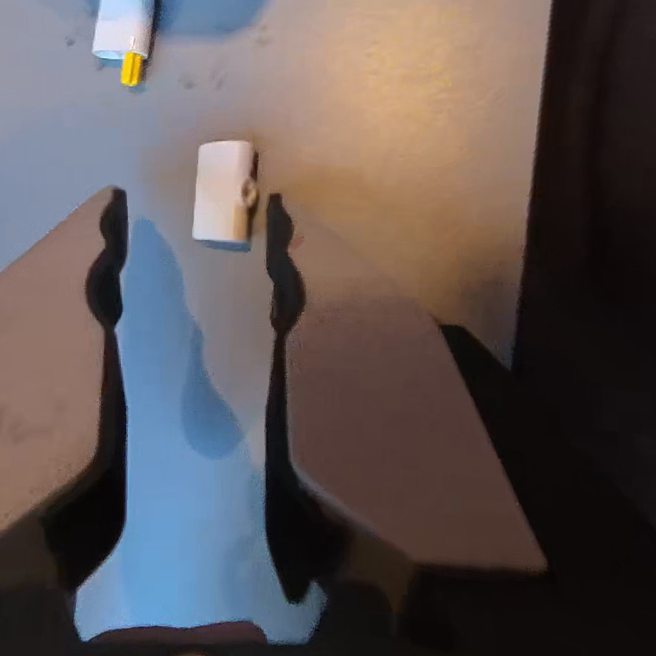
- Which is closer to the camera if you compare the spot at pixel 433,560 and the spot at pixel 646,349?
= spot at pixel 433,560
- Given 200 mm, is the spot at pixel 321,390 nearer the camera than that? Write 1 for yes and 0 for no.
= 1
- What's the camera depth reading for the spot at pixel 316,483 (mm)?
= 74
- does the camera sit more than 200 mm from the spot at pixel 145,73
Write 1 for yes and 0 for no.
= 0
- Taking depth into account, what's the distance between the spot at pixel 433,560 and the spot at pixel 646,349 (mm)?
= 114
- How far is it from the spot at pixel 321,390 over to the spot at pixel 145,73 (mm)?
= 112
